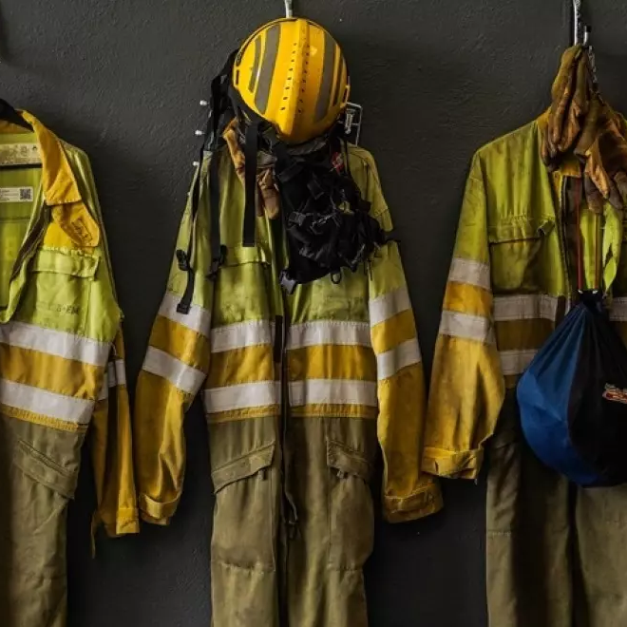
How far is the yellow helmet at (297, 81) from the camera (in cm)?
216.0
